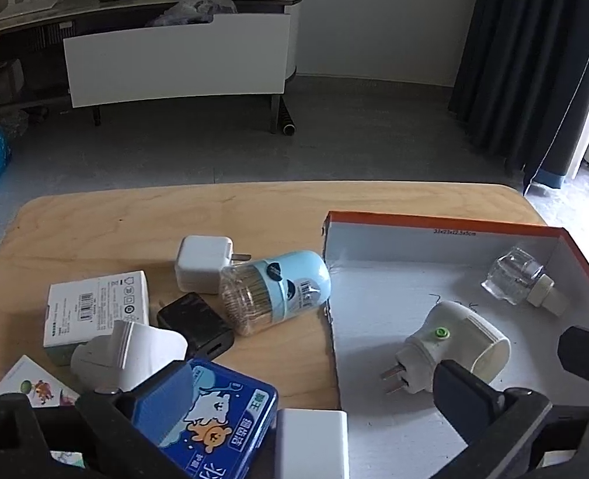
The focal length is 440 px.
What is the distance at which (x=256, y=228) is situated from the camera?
0.374m

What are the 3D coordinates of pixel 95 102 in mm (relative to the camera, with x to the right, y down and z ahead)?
(-521, -363, 1019)

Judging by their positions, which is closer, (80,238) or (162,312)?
(162,312)

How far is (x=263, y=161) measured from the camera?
3.811 feet

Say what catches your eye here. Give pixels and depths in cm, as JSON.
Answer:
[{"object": "white block", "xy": [312, 447], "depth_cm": 20.4}, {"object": "blue tin", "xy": [212, 429], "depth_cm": 20.7}, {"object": "bench", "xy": [84, 225], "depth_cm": 36.5}]

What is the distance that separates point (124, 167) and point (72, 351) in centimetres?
96.4

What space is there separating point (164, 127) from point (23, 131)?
0.512m

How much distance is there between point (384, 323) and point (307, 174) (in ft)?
2.813

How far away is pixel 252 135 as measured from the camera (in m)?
1.264

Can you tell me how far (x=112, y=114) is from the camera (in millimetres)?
1340

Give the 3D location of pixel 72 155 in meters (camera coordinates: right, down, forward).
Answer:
(-0.653, -0.253, 1.149)

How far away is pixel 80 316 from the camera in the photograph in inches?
10.19

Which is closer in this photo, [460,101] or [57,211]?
[57,211]

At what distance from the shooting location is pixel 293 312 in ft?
0.923

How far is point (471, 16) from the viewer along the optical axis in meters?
1.354

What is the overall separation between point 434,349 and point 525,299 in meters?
0.140

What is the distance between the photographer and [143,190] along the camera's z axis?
0.408 meters
